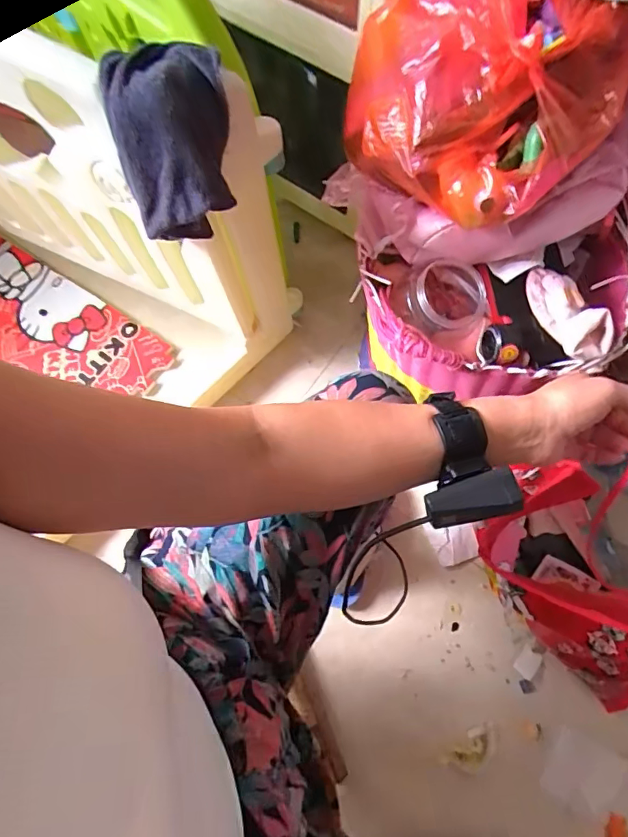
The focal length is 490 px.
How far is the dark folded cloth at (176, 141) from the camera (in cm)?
45.8
